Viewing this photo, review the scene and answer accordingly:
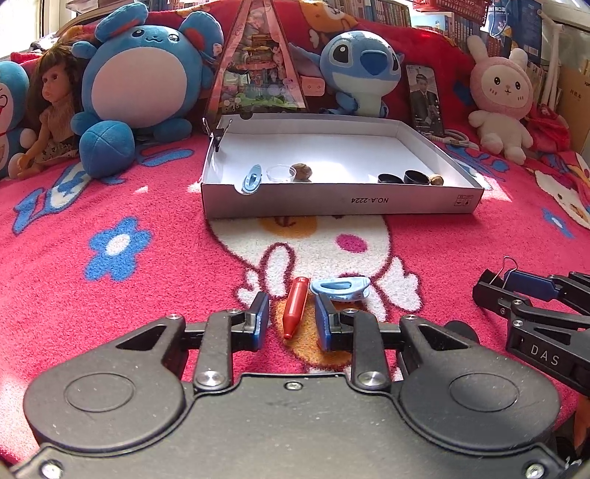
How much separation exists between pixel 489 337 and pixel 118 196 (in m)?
0.37

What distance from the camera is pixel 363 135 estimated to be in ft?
1.42

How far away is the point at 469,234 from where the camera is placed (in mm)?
250

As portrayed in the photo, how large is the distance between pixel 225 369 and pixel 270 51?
17.35 inches

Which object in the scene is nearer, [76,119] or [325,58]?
[76,119]

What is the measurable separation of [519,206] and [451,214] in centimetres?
17.1

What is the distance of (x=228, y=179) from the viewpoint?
285 millimetres

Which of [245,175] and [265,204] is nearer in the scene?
[265,204]

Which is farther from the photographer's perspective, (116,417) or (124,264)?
(124,264)

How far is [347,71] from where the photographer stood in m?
0.39

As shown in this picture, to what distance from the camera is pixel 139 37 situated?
0.28 metres

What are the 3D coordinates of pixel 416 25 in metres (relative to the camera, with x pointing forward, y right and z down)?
(0.495, 0.311, -0.523)

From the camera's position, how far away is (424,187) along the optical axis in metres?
0.24

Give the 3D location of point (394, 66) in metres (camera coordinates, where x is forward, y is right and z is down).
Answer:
(0.384, 0.172, -0.284)

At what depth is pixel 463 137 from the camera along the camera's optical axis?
49.2 centimetres

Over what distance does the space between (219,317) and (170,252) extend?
128mm

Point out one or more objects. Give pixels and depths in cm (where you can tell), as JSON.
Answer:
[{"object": "red peg", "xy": [294, 311], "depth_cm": 15.5}, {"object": "blanket", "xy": [111, 302], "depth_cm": 15.8}, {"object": "box", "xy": [343, 201], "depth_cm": 24.1}, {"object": "clear cup", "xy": [281, 173]}, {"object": "blue clip", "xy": [341, 288], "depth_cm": 17.6}]

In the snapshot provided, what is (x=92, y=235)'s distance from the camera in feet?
0.67
